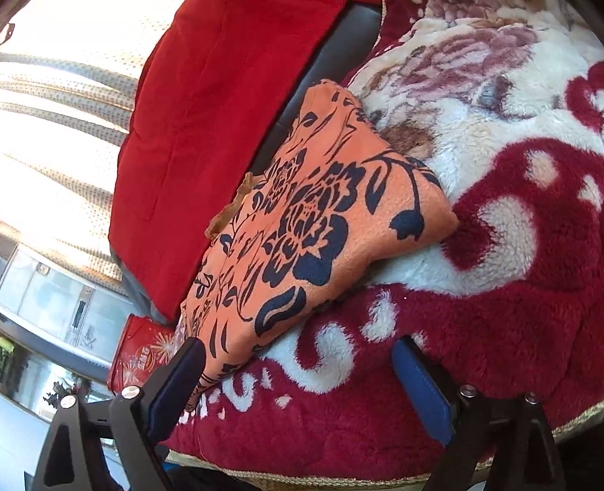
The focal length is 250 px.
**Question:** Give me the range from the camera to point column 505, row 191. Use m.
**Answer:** 0.101 metres

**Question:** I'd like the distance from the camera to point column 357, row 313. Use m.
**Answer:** 0.166 metres

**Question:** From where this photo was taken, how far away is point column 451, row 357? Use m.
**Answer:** 0.104 metres

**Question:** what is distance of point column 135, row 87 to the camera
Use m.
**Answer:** 0.657 metres

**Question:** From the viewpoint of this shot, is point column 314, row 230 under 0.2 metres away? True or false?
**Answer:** true

